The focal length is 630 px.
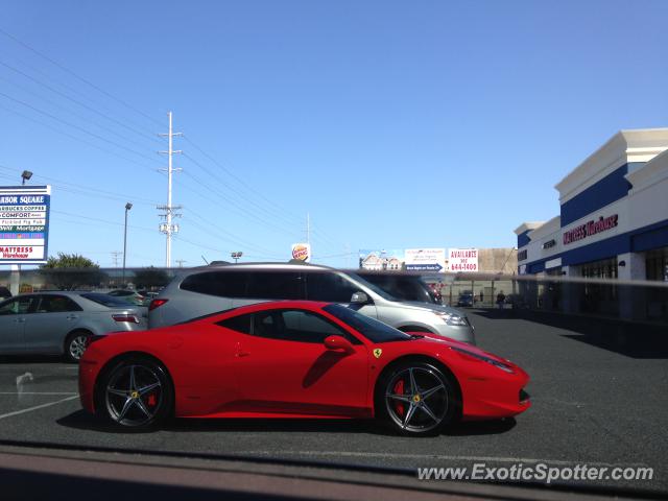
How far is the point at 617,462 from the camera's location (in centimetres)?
486

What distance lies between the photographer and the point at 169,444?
18.4 feet

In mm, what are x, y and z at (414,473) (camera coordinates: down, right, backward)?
(1642, 596, -4656)

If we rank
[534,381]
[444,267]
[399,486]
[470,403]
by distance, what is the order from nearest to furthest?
[399,486] → [470,403] → [534,381] → [444,267]

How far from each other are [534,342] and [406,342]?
11.3 m

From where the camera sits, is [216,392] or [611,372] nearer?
[216,392]

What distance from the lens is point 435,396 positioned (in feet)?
18.8

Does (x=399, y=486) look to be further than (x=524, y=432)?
No

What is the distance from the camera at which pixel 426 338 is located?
6.39 meters

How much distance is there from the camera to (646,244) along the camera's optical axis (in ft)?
86.2

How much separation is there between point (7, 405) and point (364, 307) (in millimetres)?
4610

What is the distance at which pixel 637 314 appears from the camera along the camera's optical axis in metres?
27.2

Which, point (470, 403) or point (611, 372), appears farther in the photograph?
point (611, 372)

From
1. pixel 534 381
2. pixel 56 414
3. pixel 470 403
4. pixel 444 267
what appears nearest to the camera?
pixel 470 403

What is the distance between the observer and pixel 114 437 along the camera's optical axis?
19.3 ft

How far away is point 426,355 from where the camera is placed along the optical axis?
579cm

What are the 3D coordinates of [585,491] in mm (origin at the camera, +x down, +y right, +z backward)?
(1637, 1708, -4301)

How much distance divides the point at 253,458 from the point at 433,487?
4.93 feet

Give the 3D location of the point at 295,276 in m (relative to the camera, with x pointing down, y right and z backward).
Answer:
(0.37, -0.55, -9.20)

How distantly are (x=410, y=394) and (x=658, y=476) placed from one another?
2.05m

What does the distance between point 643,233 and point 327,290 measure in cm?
2186

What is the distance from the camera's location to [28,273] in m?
13.3

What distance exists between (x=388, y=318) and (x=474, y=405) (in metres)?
3.06
